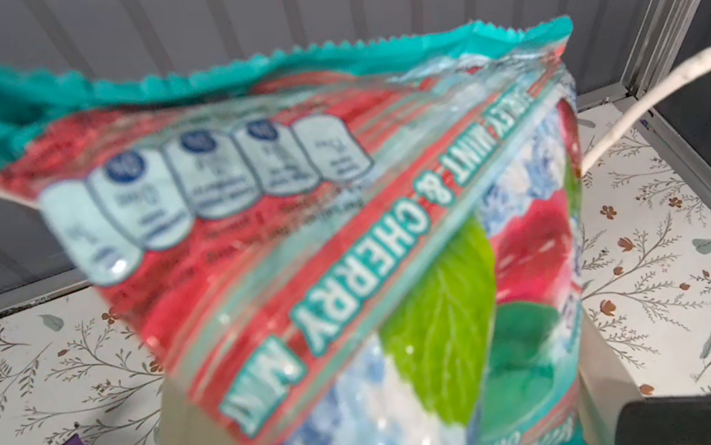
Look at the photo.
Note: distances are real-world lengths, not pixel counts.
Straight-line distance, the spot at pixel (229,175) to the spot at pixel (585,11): 55 cm.
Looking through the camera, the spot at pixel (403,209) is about 7 cm away.
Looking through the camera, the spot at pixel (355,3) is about 42 cm away.
